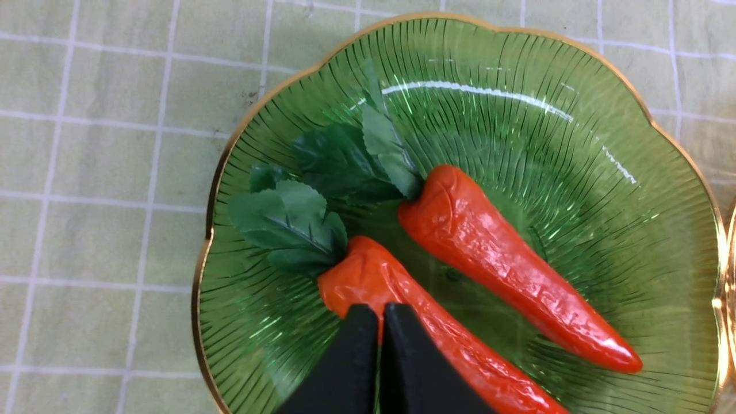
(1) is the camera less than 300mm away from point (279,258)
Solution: Yes
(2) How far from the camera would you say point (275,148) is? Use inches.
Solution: 9.6
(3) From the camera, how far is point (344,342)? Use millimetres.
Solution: 95
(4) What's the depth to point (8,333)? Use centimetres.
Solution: 23.4
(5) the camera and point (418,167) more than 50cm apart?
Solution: No
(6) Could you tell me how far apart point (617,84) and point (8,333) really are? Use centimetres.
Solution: 31.0
